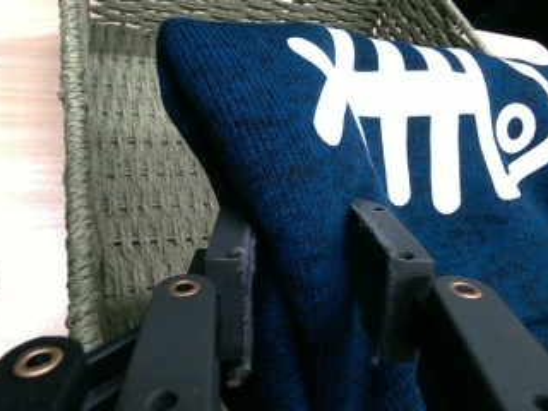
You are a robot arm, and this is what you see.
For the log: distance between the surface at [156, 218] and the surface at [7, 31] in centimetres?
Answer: 18.5 centimetres
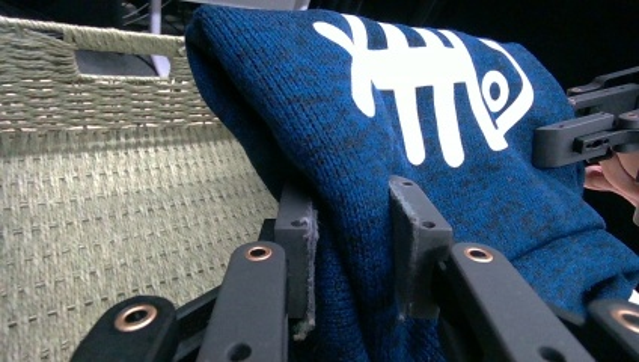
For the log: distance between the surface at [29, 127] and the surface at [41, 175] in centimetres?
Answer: 5.9 centimetres
